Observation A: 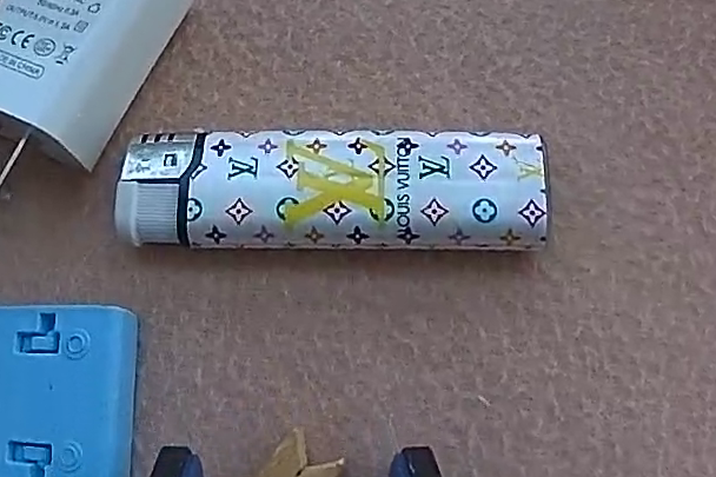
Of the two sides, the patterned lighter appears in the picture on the left.
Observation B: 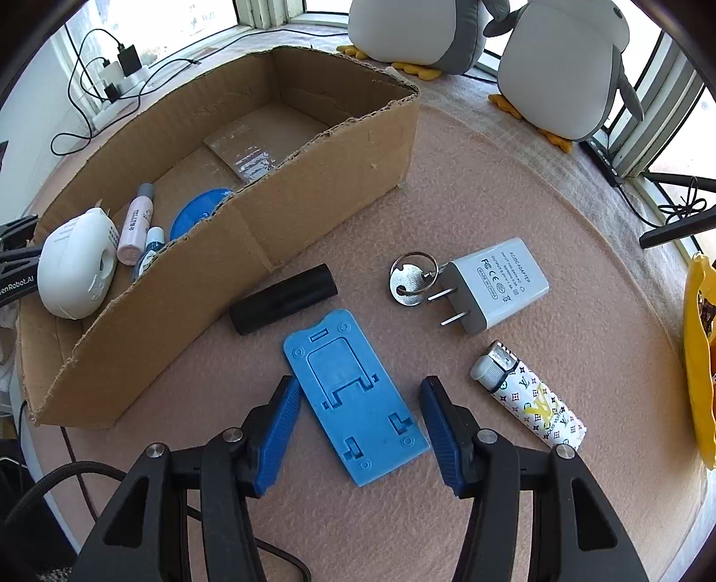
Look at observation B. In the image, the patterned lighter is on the right.
